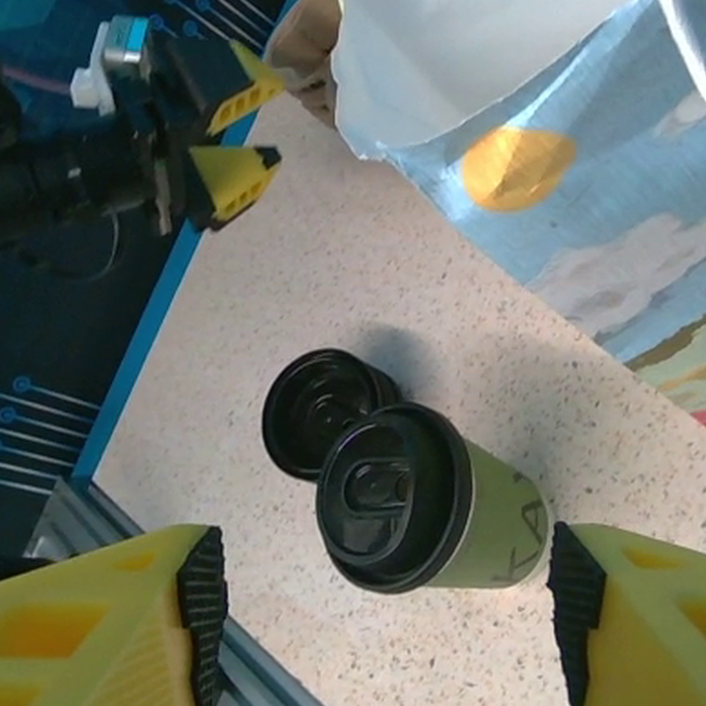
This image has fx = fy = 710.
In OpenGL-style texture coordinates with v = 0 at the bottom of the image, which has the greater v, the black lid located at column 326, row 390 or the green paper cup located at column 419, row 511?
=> the black lid
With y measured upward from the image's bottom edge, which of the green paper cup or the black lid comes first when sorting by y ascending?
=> the green paper cup
